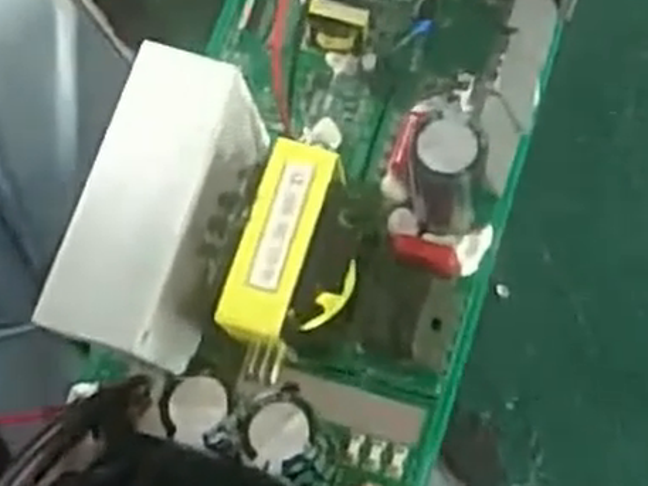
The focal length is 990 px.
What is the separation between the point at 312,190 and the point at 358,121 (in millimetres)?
60

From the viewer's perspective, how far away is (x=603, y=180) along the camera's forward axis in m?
0.28

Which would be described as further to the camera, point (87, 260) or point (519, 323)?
point (519, 323)

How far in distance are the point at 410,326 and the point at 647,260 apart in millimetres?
79

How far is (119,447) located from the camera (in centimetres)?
25.4

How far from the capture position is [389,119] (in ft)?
0.92

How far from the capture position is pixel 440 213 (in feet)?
0.87

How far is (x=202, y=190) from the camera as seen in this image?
9.17 inches

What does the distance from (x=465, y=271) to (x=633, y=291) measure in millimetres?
51

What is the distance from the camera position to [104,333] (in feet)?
0.73

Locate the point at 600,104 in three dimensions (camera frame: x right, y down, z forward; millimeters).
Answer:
(81, -41, 284)

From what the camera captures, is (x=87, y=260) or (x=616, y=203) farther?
(x=616, y=203)

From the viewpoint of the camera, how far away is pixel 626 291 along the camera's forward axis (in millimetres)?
275

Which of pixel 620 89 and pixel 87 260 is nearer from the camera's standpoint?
pixel 87 260

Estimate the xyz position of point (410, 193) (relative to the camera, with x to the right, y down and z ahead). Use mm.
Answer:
(23, -13, 268)

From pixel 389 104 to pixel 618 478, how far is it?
121mm

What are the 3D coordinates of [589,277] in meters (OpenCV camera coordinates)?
(0.075, 0.010, 0.278)

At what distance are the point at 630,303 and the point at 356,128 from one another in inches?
3.61

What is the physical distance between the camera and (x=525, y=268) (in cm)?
28.1

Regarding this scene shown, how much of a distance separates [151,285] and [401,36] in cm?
10.7

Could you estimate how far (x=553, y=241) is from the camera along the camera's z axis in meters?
0.28
